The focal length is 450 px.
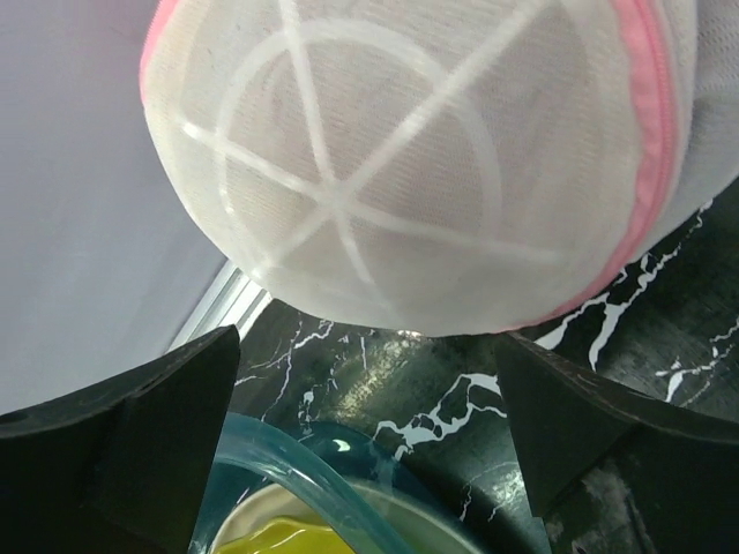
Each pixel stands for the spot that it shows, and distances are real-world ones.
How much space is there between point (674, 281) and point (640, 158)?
0.312ft

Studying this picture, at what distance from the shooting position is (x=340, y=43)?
0.110 metres

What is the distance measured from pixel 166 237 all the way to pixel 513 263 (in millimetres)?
196

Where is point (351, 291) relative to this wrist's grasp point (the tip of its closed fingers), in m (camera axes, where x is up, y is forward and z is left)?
(0.016, 0.008, 0.005)

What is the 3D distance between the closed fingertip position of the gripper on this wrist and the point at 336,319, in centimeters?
3.9

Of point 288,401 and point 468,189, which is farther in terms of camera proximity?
point 288,401

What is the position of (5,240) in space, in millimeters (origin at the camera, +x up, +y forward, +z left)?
(17, 181, 149)

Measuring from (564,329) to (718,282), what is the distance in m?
0.058

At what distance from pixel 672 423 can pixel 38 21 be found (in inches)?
7.62

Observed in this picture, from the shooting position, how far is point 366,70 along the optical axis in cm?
11.0

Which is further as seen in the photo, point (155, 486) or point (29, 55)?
point (29, 55)

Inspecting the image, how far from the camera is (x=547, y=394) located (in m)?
0.100

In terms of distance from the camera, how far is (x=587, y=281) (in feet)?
0.421

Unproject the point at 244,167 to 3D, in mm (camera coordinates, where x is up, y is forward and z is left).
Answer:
(35, 140, 40)

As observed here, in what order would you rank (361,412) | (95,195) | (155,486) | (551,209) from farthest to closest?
(361,412), (95,195), (551,209), (155,486)

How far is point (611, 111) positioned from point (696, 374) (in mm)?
129

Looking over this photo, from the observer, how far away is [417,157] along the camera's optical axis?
115 millimetres

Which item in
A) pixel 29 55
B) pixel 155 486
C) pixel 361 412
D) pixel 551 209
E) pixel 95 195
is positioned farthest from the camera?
pixel 361 412

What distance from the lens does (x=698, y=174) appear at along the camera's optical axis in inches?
4.62

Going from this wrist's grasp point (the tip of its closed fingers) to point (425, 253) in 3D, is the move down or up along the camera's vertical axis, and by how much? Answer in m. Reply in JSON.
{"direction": "up", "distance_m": 0.028}

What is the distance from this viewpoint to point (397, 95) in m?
0.109

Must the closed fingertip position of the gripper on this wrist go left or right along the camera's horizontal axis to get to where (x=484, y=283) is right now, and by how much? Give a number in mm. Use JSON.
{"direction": "right", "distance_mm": 36}

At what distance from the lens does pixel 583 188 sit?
0.110 m

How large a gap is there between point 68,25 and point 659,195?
18.0 centimetres

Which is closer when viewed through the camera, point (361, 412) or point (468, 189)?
point (468, 189)

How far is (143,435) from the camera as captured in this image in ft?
0.281

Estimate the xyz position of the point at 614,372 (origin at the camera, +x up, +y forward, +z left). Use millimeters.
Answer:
(-38, 185, -101)
